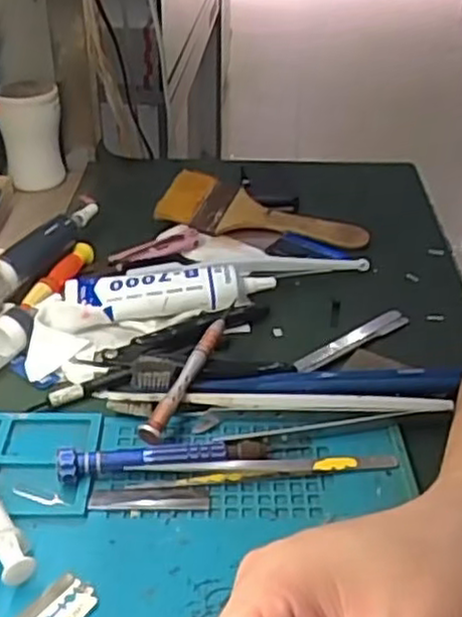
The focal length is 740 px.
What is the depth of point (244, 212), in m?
0.572
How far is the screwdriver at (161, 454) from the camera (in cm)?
36.6
